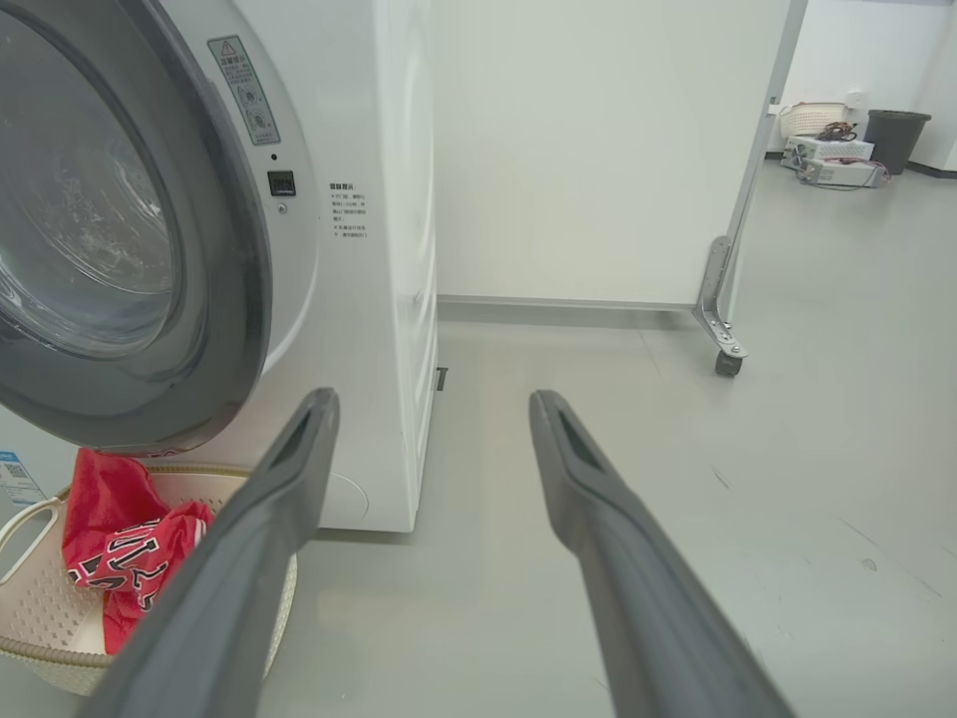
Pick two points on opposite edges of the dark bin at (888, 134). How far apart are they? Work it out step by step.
True size ≈ 23.9 cm
Opposite edges: (867, 123), (914, 147)
Apparent size = √((914 - 867)² + (147 - 123)²) = 53 px
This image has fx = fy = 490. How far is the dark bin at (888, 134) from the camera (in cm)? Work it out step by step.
Distance = focal length · true size / apparent size = 490 · 23.9 / 53 = 221.0 cm
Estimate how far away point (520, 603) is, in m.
0.57
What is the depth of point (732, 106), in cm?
81.5
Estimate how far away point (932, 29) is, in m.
2.10
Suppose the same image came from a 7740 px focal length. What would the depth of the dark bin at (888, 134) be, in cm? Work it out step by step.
Distance = focal length · true size / apparent size = 7740 · 23.9 / 53 = 3490.3 cm
